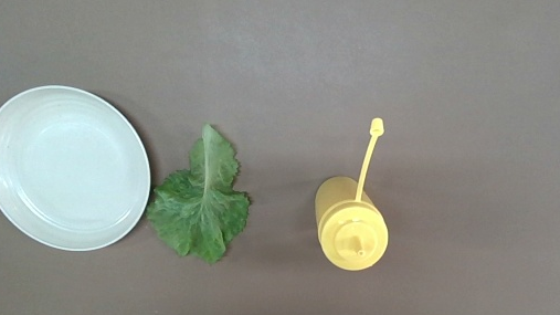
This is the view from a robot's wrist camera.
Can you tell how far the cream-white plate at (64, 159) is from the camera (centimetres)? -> 52.4 centimetres
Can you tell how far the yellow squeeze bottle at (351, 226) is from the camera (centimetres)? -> 38.2 centimetres
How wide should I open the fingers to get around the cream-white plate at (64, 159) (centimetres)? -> 20.1 centimetres
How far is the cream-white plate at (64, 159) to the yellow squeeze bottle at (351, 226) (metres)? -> 0.377 metres
